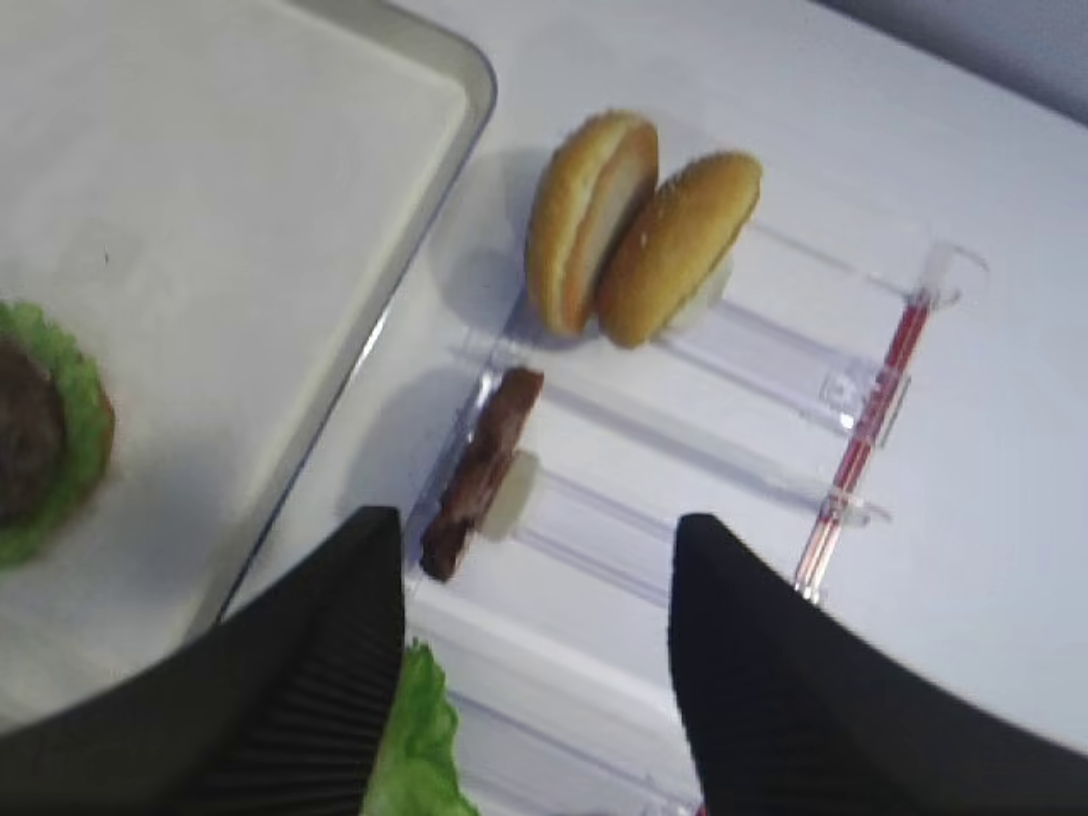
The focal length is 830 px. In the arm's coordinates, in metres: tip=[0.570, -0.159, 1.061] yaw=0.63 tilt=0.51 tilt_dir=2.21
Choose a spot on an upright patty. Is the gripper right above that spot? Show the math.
Upright patty: pixel (485, 468)
Spot straight below the gripper: (543, 513)
Gap right in the picture ~ -0.021 m
Gap up in the picture ~ 0.018 m
Picture right, in the arm's axes = (cos(yaw), sin(yaw)) = (cos(0.63), sin(0.63)) = (0.808, 0.589)
Picture up, in the arm's axes = (-sin(yaw), cos(yaw)) = (-0.589, 0.808)
Move = gap right * picture right + gap up * picture up = -0.021 * (0.808, 0.589) + 0.018 * (-0.589, 0.808) = (-0.028, 0.002) m
Goal = tip + move = (0.570, -0.159) + (-0.028, 0.002) = (0.542, -0.157) m
Length of the move = sqrt((-0.028)**2 + 0.002**2) = 0.028 m
Lined up (within 0.02 m)? 0.028 >= 0.02, so no
